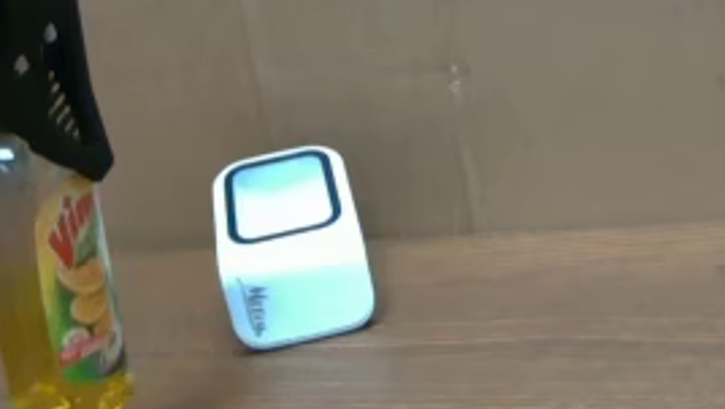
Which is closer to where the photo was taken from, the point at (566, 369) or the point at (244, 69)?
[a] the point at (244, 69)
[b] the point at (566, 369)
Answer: [b] the point at (566, 369)
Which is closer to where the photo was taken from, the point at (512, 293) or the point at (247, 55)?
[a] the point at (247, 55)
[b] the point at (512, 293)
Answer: [b] the point at (512, 293)
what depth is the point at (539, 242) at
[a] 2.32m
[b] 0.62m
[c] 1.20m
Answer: [b] 0.62m
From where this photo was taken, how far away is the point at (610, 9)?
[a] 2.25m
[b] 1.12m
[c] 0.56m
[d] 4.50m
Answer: [c] 0.56m
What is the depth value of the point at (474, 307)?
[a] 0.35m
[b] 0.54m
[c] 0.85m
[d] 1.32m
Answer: [b] 0.54m
